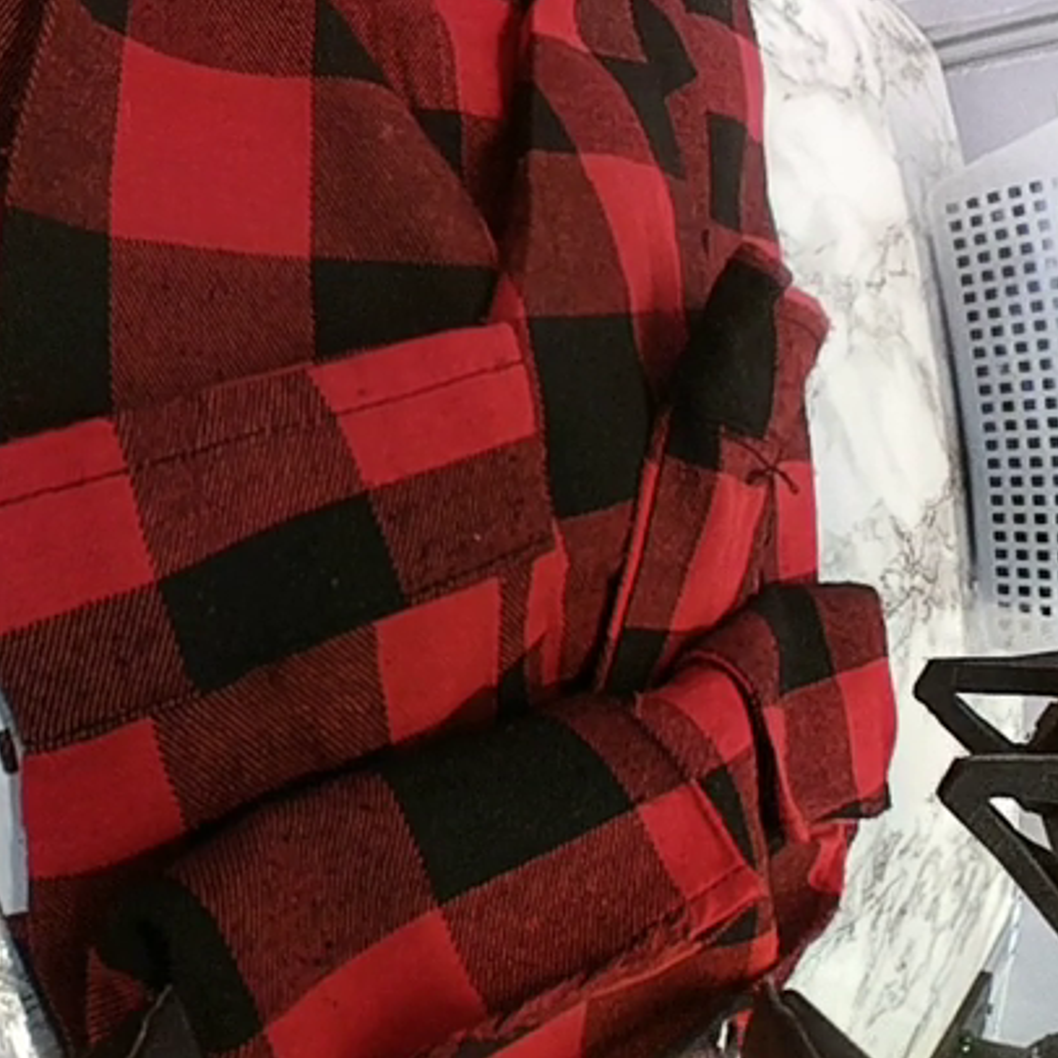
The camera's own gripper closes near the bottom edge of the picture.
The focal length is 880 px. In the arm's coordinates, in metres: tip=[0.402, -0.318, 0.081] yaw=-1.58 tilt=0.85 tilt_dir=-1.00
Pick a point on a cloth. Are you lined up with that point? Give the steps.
Cloth: at (379, 532)
Going straight down, the gripper lands at: (332, 975)
Gap right in the image: about 0.022 m
Gap up in the image: about 0.062 m
Image right, in the arm's axes = (cos(yaw), sin(yaw)) = (cos(-1.58), sin(-1.58)) = (-0.009, -1.000)
Image up, in the arm's axes = (-sin(yaw), cos(yaw)) = (1.000, -0.009)
Move = gap right * image right + gap up * image up = 0.022 * (-0.009, -1.000) + 0.062 * (1.000, -0.009) = (0.062, -0.023) m
New position = tip + move = (0.402, -0.318) + (0.062, -0.023) = (0.464, -0.341) m
Length of the move = sqrt(0.062^2 + (-0.023)^2) = 0.066 m
Lined up (within 0.02 m)? 0.066 >= 0.02, so no
